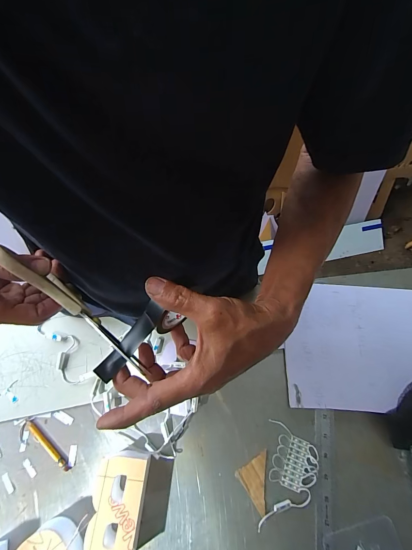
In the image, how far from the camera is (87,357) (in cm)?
43.5

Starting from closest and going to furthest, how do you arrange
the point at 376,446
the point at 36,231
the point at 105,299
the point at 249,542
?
the point at 36,231, the point at 105,299, the point at 249,542, the point at 376,446

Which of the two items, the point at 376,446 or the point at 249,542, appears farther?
the point at 376,446

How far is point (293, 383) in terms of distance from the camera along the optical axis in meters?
0.43

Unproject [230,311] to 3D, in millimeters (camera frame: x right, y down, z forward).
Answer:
(20, 30, 227)

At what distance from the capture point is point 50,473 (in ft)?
1.25

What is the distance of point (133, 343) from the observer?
256 mm

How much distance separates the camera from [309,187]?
0.31 metres

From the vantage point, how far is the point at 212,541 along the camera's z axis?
36.1 cm

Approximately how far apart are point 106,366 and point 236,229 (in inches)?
7.96

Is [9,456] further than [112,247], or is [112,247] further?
[9,456]

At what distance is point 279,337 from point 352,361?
0.895ft

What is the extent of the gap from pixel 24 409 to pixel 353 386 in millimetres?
492

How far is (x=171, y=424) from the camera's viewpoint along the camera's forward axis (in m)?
0.40

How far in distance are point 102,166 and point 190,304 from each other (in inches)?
4.91

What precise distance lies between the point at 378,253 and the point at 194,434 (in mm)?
1383

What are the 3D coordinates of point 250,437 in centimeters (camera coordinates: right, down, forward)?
(6.5, 23.7, 40.8)

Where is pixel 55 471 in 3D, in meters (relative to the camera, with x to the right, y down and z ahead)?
(-0.205, 0.268, 0.382)

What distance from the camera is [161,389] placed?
22.3 centimetres

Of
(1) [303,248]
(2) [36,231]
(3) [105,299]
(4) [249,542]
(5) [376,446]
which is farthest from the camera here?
(5) [376,446]

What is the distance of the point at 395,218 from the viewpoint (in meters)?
1.51

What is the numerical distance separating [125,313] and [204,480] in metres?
0.26
